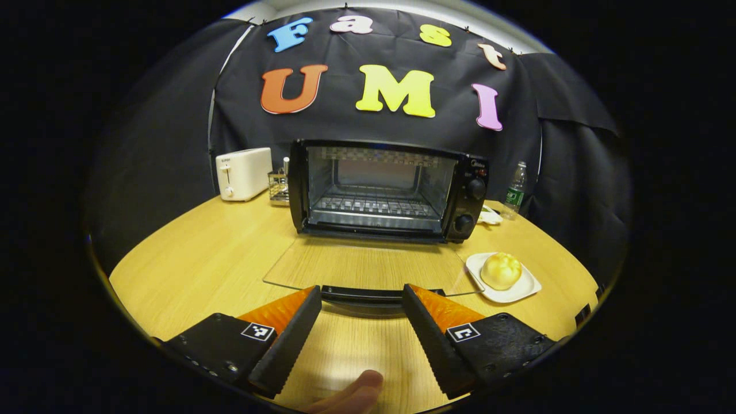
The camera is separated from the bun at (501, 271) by 20.3 centimeters.
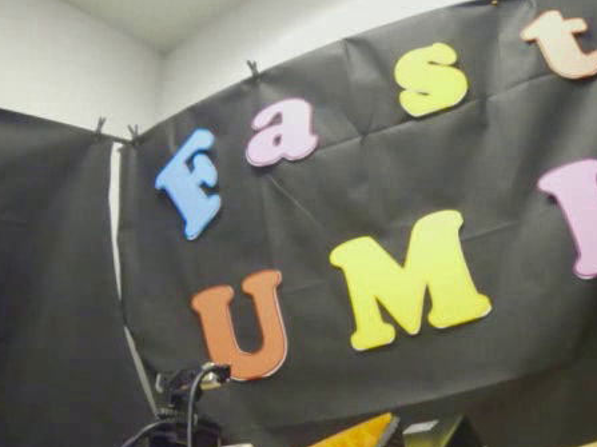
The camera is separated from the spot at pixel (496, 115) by 105.5 centimeters.
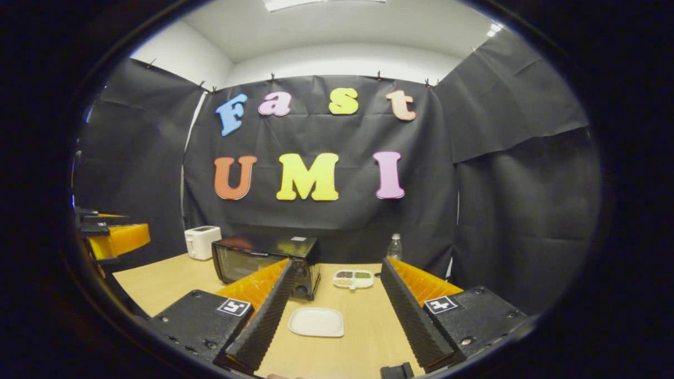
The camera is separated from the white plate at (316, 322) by 34.7 centimeters.
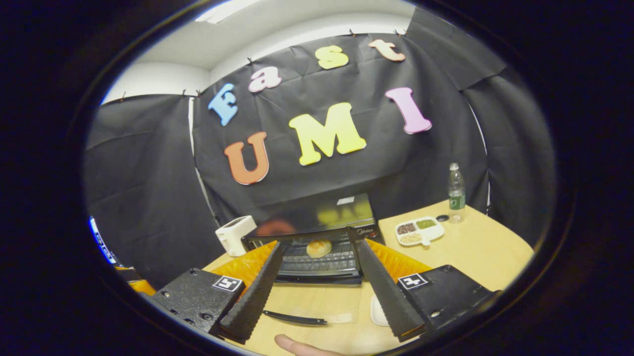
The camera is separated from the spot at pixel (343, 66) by 75.1 centimeters.
